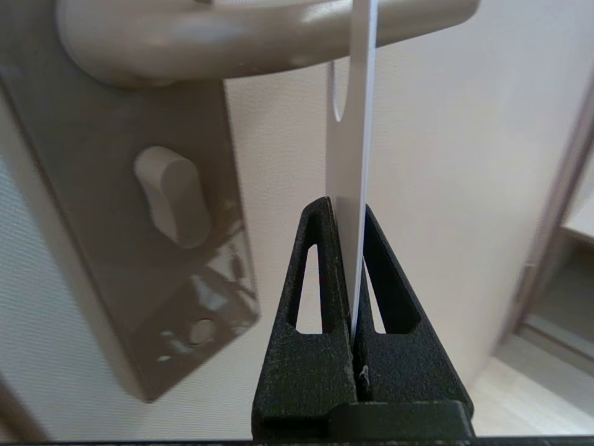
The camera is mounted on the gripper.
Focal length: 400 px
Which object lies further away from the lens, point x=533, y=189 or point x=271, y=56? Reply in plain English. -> Farther: point x=533, y=189
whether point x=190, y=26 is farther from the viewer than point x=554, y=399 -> no
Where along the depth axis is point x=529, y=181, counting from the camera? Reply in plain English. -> Around 70.7 cm.
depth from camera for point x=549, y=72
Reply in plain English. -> It's 56.5 cm away.
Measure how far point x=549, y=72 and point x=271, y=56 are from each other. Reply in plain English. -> 58.4 cm or so.
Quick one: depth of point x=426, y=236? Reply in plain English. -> It's about 46.3 cm away.
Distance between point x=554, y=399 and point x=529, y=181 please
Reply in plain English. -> About 67.4 cm, straight-line.
